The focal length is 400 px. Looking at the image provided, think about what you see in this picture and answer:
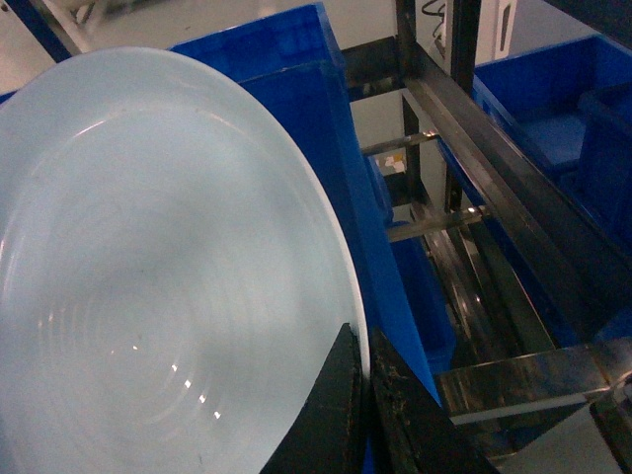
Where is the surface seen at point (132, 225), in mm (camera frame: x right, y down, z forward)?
(-66, -7, 138)

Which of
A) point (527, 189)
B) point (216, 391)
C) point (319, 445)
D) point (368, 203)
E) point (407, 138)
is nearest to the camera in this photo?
point (319, 445)

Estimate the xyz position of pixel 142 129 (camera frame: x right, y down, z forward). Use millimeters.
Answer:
(-61, -39, 132)

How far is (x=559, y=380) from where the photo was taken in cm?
31.1

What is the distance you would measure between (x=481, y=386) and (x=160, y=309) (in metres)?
0.275

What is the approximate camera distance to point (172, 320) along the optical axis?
132 mm

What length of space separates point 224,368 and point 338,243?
6.1cm

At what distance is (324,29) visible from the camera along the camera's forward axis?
648mm

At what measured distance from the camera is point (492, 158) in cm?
53.9

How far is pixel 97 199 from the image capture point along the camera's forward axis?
142 mm

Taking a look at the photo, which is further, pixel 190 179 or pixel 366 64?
pixel 366 64

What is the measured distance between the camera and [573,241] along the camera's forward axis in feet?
1.292

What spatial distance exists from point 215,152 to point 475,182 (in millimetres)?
514

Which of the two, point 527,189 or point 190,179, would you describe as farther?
point 527,189

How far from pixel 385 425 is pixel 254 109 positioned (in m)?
0.076

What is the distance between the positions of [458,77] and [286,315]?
0.861 meters

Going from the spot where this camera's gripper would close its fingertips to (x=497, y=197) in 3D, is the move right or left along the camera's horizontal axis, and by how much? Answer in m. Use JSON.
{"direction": "right", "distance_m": 0.218}

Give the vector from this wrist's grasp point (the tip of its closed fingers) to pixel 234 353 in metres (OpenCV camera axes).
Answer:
(-0.036, 0.010, 0.020)

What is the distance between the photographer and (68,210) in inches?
5.69

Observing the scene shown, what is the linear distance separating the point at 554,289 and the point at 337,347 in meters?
0.395

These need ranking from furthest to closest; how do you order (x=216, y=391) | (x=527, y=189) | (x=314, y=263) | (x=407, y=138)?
(x=407, y=138), (x=527, y=189), (x=216, y=391), (x=314, y=263)

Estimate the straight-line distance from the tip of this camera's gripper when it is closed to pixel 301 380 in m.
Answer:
0.021

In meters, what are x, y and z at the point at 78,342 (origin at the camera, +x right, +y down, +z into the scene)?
(-0.088, 0.035, 0.142)

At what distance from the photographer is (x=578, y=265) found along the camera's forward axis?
1.260 feet

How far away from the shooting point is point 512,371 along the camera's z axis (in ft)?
1.051

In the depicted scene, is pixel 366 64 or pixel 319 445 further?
pixel 366 64

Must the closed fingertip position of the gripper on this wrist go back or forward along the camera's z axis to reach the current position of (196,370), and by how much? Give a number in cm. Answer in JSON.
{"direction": "forward", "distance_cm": 2.6}
